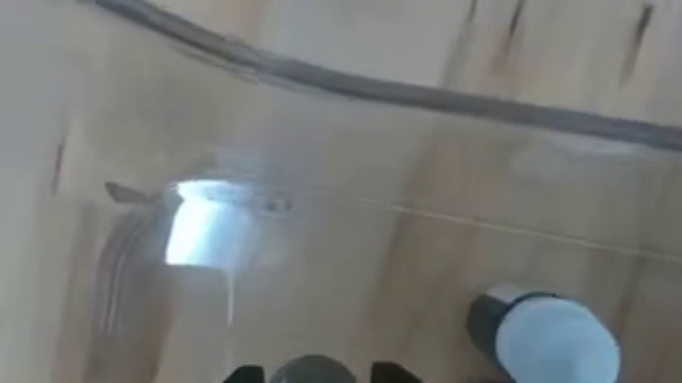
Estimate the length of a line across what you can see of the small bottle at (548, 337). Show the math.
Real span ~ 1.8 cm
Edge pixels: (510, 378), (580, 304)
Span in pixels = sqrt((580 - 510)**2 + (378 - 304)**2) = 102 px
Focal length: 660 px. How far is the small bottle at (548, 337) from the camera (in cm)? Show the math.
Distance = focal length * real span / span in pixels = 660 * 1.8 / 102 = 11.6 cm
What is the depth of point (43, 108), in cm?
16.1
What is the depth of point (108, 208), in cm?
16.1
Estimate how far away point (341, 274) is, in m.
0.157
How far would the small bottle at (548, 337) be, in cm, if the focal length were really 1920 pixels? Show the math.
Distance = focal length * real span / span in pixels = 1920 * 1.8 / 102 = 33.9 cm
